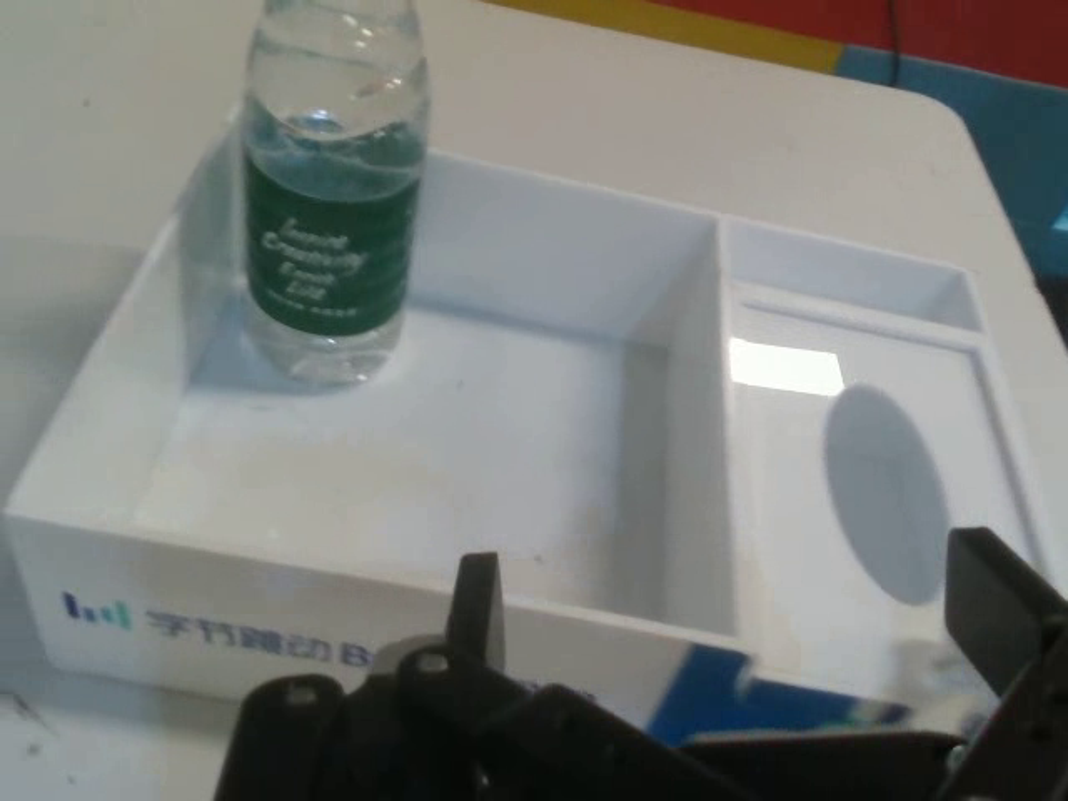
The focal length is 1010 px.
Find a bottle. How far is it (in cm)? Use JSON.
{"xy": [336, 112], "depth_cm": 31.4}
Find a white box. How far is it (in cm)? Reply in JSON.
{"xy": [636, 396], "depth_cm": 43.4}
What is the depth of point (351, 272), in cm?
35.4
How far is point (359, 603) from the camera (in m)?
0.266
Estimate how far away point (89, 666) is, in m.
0.303
